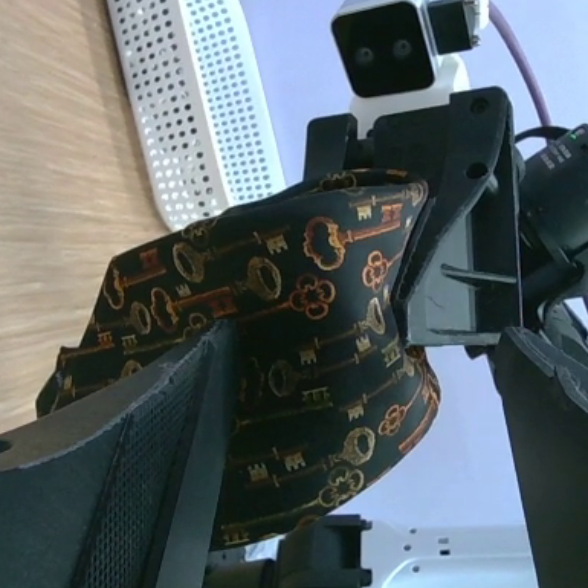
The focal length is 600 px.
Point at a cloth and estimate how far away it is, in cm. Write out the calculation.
Location: (300, 264)
Edge pixels: (201, 222), (316, 516)
Apparent size = √((316 − 201)² + (516 − 222)²) = 316 px
Actual size ≈ 7.5 cm
Distance from the camera = focal length × actual size ÷ apparent size = 600 × 7.5 ÷ 316 = 14.2 cm
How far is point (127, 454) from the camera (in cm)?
8.3
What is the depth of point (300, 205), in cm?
13.4
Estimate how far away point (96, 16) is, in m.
0.571
